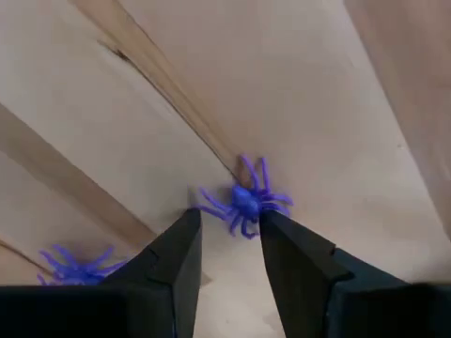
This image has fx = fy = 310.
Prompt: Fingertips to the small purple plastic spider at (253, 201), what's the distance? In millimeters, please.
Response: about 10 mm

